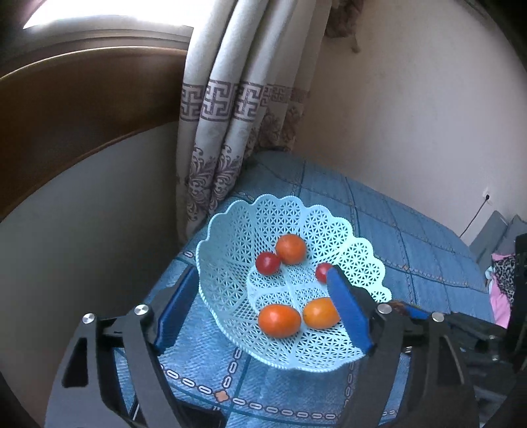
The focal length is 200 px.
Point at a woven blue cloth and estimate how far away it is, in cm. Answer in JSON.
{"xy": [432, 271], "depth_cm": 31.8}
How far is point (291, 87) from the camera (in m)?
0.485
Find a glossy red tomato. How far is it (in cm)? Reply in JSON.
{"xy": [267, 262], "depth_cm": 22.4}
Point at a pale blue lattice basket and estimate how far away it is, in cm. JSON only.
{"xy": [233, 290], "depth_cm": 20.3}
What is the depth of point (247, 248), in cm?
24.9
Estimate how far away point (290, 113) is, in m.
0.670
